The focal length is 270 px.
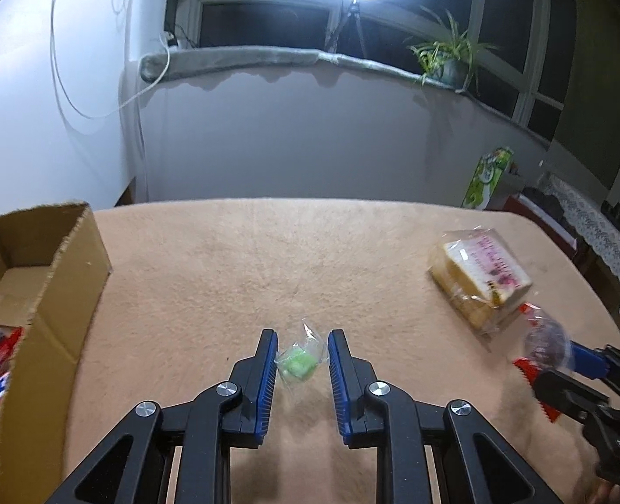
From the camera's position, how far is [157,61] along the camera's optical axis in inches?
16.93

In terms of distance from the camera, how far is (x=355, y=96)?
2.000 feet

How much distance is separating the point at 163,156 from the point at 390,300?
653 mm

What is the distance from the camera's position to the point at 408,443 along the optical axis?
0.172 feet

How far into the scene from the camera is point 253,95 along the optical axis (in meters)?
0.559

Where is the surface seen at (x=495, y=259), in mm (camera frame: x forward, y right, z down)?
(210, 174, 4)

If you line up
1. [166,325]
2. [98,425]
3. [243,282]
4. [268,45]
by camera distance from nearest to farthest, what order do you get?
1. [98,425]
2. [166,325]
3. [243,282]
4. [268,45]

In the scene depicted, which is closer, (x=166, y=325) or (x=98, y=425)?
(x=98, y=425)

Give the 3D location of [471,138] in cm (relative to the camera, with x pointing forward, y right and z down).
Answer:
(74.6, 55.0, -39.5)

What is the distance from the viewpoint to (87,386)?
109mm

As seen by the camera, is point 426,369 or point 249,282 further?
point 249,282

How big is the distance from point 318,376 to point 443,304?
0.429 feet

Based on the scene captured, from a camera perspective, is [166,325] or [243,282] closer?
[166,325]

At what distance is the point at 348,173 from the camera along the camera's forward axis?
74.4 cm

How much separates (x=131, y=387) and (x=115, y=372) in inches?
0.64

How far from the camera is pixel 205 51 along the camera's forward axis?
45.8cm

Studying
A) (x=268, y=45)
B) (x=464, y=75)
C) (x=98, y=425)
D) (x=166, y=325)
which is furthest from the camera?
(x=464, y=75)

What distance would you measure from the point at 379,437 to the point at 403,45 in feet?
2.787

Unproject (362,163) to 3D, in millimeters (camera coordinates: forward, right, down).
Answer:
(733, 149, -254)

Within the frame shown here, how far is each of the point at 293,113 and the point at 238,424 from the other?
67.3cm

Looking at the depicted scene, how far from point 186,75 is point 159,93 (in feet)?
0.254

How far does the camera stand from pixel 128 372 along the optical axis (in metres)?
0.126

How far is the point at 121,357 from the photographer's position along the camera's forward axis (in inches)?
5.19
